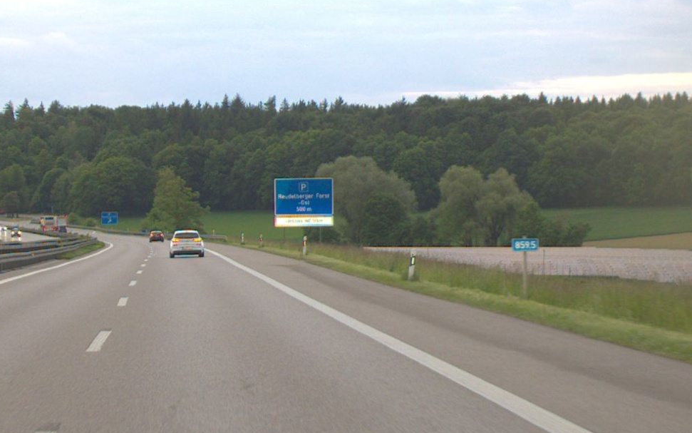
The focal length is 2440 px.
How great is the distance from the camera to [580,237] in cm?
5229

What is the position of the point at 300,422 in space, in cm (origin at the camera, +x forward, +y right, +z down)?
(1956, -37, 164)

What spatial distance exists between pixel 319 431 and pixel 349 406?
2.73 meters

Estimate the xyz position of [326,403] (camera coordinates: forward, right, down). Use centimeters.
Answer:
(2194, -18, 167)

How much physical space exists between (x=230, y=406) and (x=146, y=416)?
1.34 m

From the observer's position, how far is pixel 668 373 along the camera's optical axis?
2686 cm

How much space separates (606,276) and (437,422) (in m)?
30.9

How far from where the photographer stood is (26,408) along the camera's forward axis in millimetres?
21084

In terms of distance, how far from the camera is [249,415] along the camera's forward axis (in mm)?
20366

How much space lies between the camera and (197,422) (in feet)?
64.1

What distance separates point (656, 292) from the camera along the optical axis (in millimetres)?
41817

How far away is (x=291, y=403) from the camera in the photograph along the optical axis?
21.9 m

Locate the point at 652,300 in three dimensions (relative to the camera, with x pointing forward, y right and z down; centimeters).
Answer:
(4202, 523, 143)

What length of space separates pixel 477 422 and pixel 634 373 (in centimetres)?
732

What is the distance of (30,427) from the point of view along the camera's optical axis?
1909 cm

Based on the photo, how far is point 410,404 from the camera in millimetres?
21947

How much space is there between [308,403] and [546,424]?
9.49 feet
